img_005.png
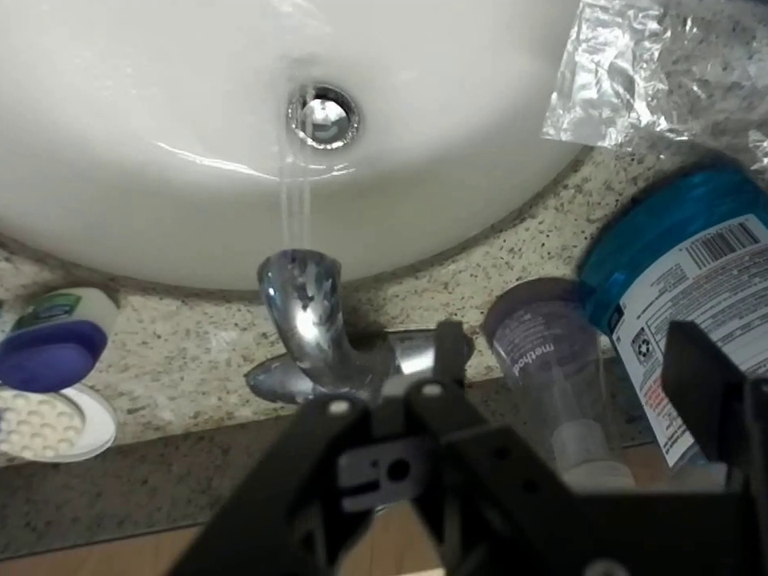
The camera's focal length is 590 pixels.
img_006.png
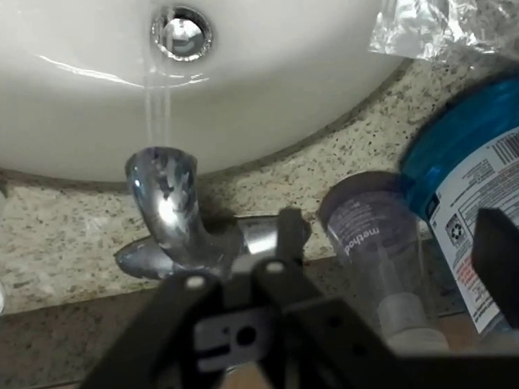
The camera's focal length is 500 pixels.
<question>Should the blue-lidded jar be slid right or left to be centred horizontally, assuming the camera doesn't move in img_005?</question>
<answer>left</answer>
